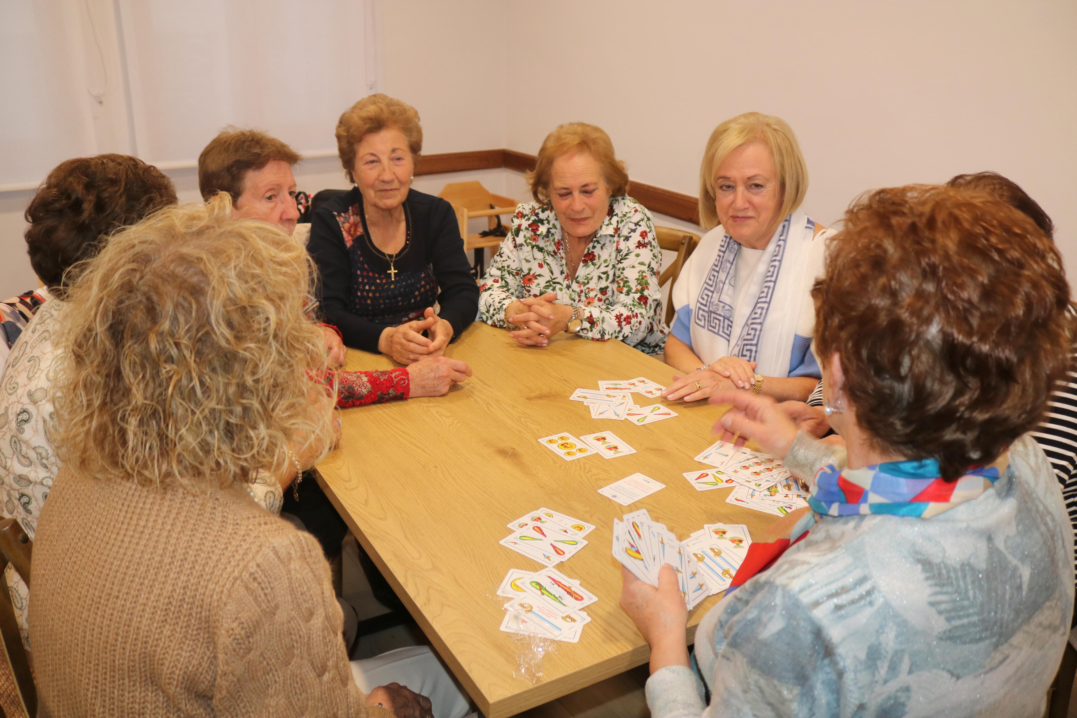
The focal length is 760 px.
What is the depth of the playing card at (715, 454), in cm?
189.6
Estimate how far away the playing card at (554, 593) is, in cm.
138.5
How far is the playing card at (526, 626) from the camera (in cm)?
130.1
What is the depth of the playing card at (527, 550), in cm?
150.2
